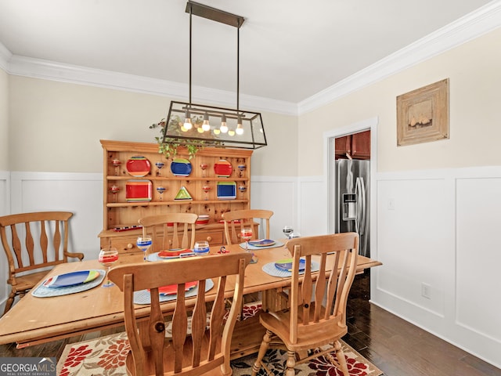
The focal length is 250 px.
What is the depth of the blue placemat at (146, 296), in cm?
124.0
